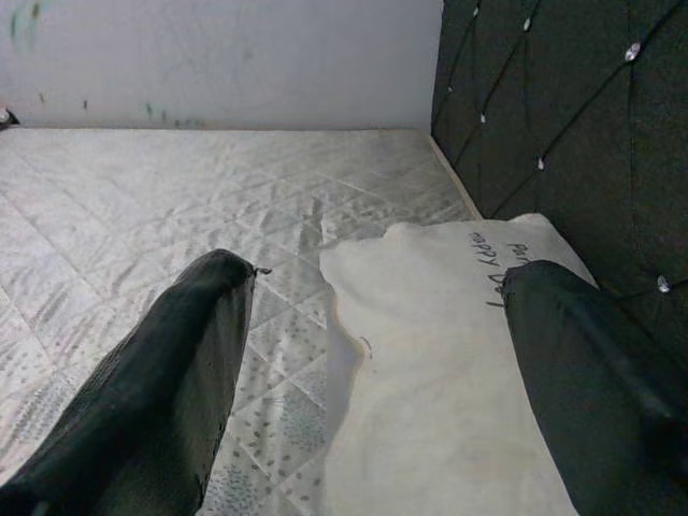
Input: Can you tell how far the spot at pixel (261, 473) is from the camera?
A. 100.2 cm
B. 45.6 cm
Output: B
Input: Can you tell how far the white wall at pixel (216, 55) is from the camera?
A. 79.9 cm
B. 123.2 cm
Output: B
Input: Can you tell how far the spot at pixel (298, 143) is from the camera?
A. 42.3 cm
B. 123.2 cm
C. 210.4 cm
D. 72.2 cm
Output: B
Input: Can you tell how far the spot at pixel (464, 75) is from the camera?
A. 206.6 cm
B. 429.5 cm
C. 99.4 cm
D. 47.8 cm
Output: C
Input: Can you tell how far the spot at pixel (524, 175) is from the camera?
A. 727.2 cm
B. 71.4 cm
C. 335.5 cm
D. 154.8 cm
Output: B
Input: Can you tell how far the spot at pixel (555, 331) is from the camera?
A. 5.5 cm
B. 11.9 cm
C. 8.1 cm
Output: C
